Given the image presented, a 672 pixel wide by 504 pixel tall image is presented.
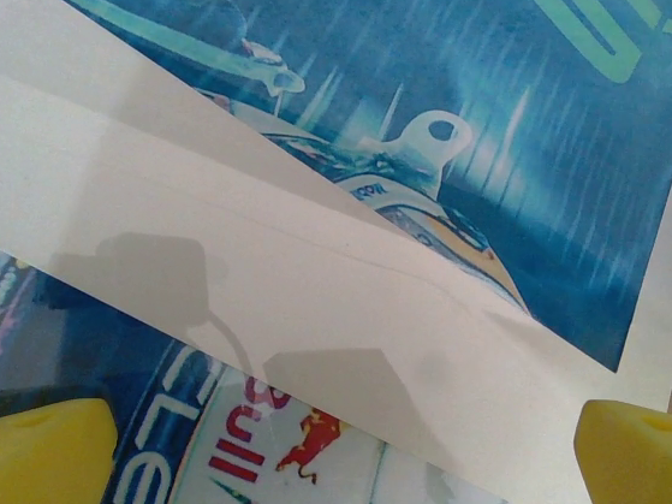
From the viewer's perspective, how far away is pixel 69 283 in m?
0.10

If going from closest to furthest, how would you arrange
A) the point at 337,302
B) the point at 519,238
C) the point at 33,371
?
1. the point at 33,371
2. the point at 337,302
3. the point at 519,238

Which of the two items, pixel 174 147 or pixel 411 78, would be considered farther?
pixel 411 78

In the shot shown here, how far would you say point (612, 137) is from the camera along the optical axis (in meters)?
0.16

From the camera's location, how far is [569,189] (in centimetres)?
15.3

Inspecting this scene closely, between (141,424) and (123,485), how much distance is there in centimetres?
1.2

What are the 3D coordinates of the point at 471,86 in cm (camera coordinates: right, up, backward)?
(4.1, 5.0, -14.1)

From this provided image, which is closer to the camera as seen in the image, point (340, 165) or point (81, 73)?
point (81, 73)

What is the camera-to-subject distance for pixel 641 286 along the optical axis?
16.4 centimetres

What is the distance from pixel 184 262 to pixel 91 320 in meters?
0.02

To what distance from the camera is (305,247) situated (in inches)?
4.60

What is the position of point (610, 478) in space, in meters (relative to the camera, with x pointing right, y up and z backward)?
(0.049, -0.040, -0.083)

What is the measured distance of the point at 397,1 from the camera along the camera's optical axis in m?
0.13

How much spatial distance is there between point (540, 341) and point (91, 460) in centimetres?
12.2

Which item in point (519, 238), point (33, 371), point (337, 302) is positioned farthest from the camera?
point (519, 238)

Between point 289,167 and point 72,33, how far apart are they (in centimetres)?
5.4

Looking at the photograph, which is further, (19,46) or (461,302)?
(461,302)

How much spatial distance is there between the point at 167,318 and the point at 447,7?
0.12 m

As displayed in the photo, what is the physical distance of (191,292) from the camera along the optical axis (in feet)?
0.35

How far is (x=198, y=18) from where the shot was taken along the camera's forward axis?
0.362 feet

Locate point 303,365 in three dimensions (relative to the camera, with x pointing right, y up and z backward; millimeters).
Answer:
(-8, -27, -115)

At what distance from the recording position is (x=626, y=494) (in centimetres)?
7.8
